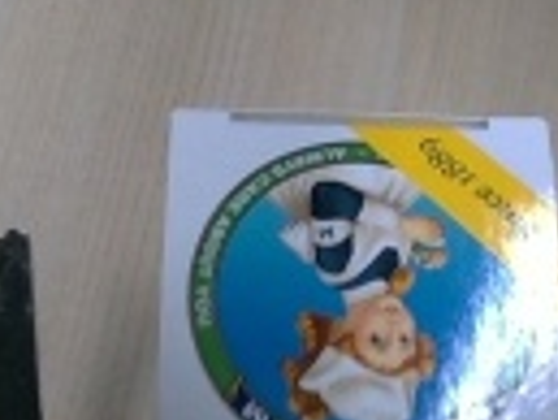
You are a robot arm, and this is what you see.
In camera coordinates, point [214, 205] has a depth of 108 millimeters.
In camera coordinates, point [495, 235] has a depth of 107 millimeters.
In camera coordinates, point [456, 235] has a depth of 107 millimeters.
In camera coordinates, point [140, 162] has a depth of 180 millimeters.
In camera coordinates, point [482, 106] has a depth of 187 millimeters.
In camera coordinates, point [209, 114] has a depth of 112 millimeters.
